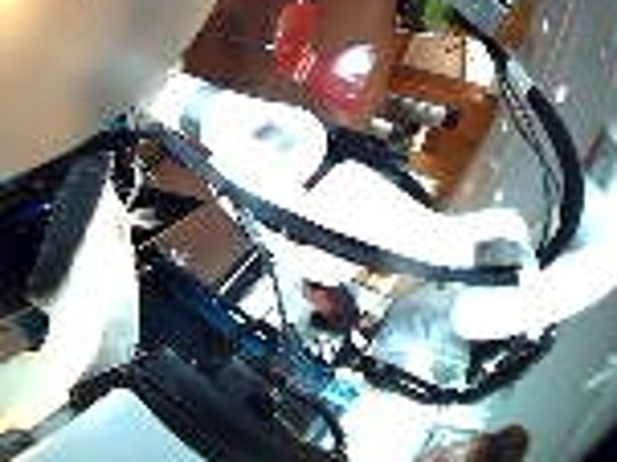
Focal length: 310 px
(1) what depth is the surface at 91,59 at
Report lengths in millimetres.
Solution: 265 mm
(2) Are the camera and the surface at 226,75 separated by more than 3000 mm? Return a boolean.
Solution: False
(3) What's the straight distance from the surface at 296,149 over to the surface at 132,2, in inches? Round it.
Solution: 11 in
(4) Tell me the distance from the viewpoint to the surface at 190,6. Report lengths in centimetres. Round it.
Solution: 34 cm
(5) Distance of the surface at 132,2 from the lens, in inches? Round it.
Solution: 10 in
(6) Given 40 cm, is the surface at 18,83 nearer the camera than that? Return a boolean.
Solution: True
